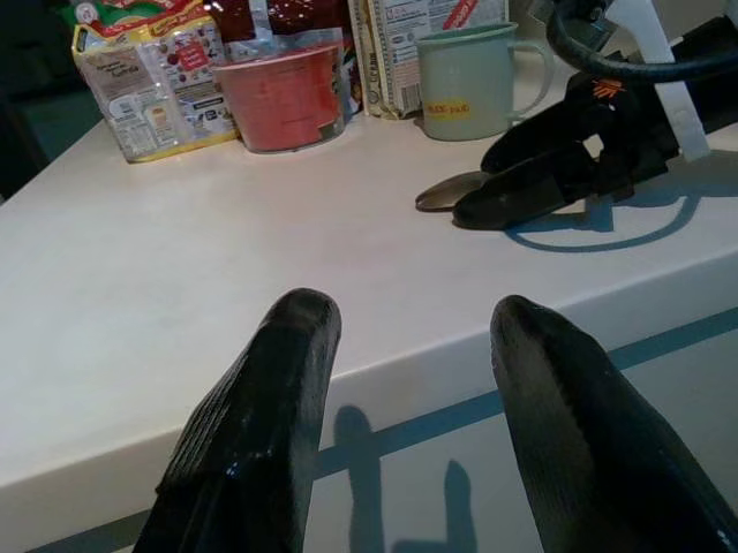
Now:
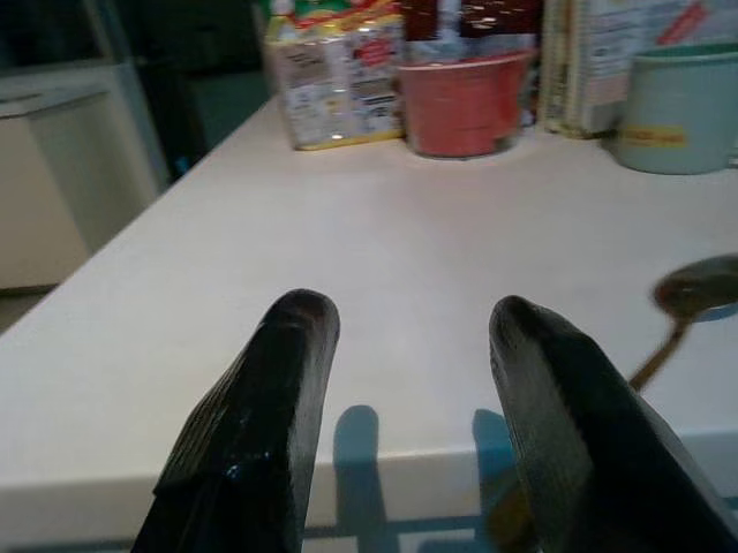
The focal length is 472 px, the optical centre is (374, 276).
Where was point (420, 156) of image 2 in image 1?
[254, 152]
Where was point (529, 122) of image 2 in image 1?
[356, 109]
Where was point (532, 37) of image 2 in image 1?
[340, 30]
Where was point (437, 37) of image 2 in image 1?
[252, 36]
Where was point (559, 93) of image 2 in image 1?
[374, 80]
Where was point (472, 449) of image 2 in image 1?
hidden
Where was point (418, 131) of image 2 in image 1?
[247, 129]
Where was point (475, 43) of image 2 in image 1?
[291, 39]
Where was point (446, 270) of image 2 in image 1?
[265, 251]
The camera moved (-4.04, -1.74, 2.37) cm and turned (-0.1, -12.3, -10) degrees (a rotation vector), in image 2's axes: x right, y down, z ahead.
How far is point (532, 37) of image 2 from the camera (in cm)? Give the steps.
In image 1: (340, 30)
Lens distortion: small
With the camera's turn undone = (340, 30) rotated by (0.1, 12.3, 10) degrees = (486, 31)
Shift in x = 486 − 532 = -46 px
Pixels from centre = 486 − 374 = 112 px
Depth = (focal length × move right − pixels from centre × move ahead) ÷ shift = (472 × (-4.04) − 112 × 2.37) ÷ (-46) = (-1906.88 − 265.44) ÷ (-46) = -2172.32 ÷ (-46) = 47.2 cm
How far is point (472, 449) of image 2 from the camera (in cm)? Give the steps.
In image 1: hidden, so can't triangulate
Estimated depth ≈ 15.7 cm
